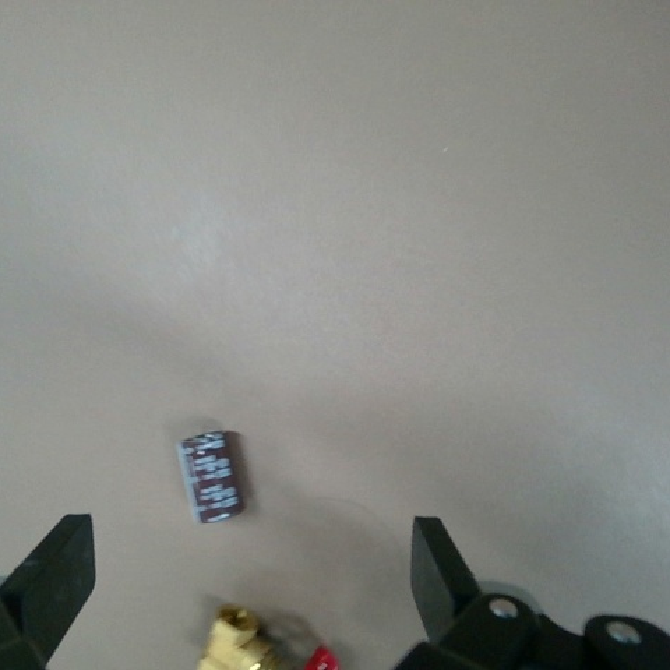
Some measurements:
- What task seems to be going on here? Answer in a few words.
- Probably picking up small parts.
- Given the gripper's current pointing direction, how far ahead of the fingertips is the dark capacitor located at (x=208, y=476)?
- Measured along the approach axis, the fingertips are short of the dark capacitor located at (x=208, y=476) by 0.131 m.
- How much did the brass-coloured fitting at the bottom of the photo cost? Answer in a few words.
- Can't tell from the photo.
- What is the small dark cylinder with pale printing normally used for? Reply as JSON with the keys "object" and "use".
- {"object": "capacitor", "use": "storing and releasing electrical charge in a circuit"}
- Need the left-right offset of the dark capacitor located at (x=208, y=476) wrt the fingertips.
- The horizontal offset in the image from the tool tip to the dark capacitor located at (x=208, y=476) is 0.033 m left.
